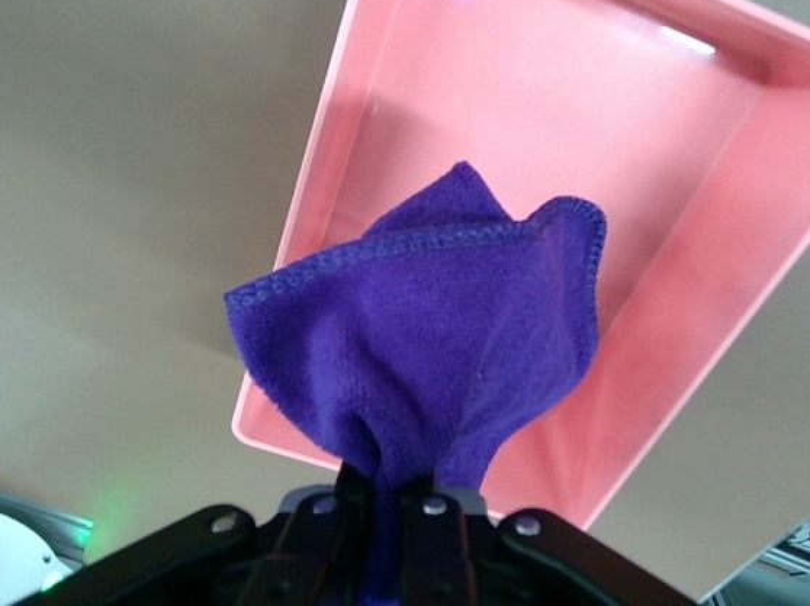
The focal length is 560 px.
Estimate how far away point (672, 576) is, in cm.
54.3
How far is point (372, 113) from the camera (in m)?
0.34
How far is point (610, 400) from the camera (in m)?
0.39
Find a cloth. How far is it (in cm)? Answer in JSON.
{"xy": [411, 344], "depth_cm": 13.9}
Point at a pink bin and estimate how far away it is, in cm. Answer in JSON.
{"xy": [514, 44], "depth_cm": 32.3}
